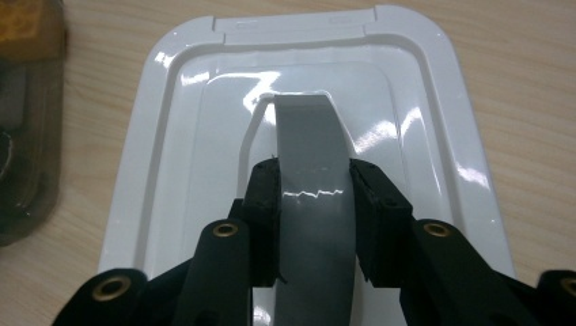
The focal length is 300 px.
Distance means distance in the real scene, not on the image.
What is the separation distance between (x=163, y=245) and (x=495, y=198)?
0.163 m

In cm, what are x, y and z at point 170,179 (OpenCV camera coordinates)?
(-6.3, 0.9, 15.8)

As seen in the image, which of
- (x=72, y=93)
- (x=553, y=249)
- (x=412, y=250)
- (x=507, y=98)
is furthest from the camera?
(x=72, y=93)

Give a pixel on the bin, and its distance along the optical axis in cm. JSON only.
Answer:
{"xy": [26, 122], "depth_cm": 18.1}

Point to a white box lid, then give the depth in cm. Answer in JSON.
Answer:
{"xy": [177, 136], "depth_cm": 17.3}

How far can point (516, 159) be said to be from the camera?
15.5 cm

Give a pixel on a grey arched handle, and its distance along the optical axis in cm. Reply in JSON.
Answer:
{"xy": [309, 148], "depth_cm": 10.4}

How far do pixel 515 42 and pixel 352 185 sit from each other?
6.80 inches

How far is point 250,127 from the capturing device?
16.9 centimetres

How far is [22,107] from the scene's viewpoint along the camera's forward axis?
18.6 centimetres

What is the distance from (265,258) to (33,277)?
0.150 metres

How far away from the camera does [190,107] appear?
181 mm

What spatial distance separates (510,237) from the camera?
0.142 metres

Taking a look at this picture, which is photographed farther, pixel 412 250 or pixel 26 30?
pixel 26 30

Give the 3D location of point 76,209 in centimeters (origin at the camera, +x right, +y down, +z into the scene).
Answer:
(-11.7, 2.6, 16.3)

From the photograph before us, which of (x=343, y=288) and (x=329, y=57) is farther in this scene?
(x=329, y=57)

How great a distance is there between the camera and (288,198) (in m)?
0.089

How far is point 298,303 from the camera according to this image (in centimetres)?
8.5

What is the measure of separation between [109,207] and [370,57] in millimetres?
174

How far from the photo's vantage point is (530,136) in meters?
0.159
